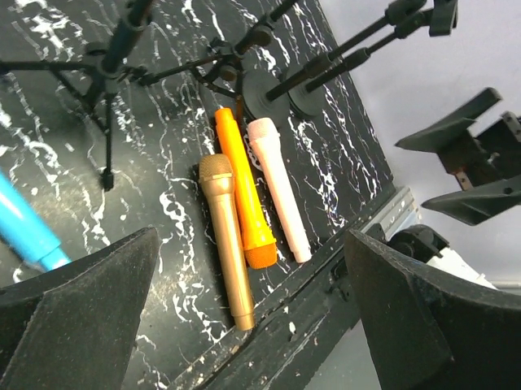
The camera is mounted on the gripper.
the orange microphone at 259,241 side-to-side offset from the jaws = Right 8 mm
end effector to the orange microphone at 259,241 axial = 148 mm
the gold microphone at 216,172 distance along gripper axis = 205 mm
fingers to the black stand at 102,64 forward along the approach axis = 194 mm
required lateral move for the black stand at 102,64 = Left
